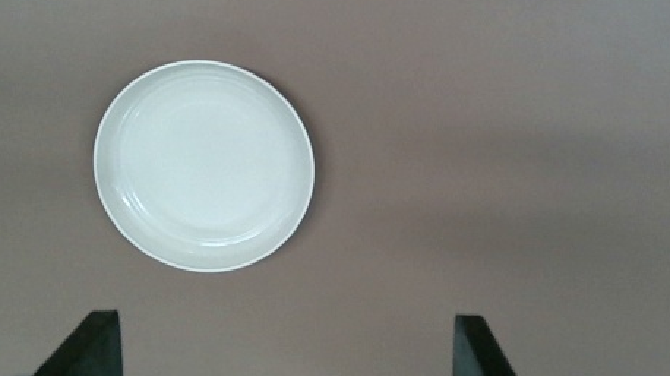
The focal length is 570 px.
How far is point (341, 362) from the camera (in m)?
0.57
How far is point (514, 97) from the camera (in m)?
0.52
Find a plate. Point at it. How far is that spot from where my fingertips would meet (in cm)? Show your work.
Where the fingertips would meet: at (292, 326), depth: about 16.4 cm
Plate: at (204, 154), depth: about 52.6 cm
Forward = object depth - fingertip depth = 52.6 - 16.4 = 36.2 cm
Right of the fingertips: about -10.6 cm
Down from the fingertips: about -2.9 cm
Distance = sqrt(forward^2 + right^2 + down^2) = sqrt(36.2^2 + (-10.6)^2 + (-2.9)^2) = 37.8 cm
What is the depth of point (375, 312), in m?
0.56
